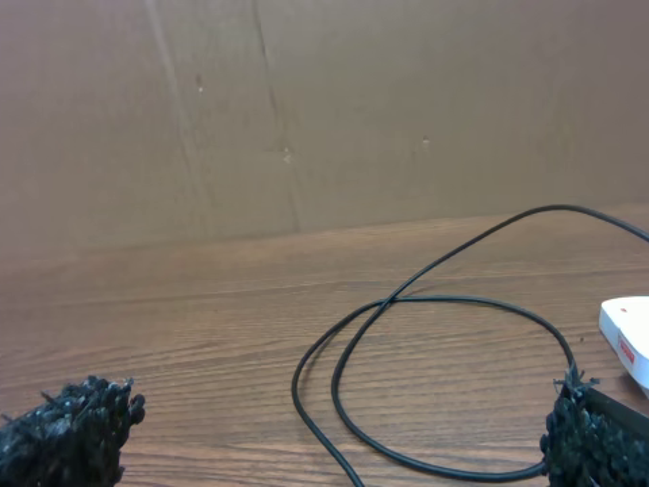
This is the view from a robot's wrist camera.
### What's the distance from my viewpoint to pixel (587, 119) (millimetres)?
537

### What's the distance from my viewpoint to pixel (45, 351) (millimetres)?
491

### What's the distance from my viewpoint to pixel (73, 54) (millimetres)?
617

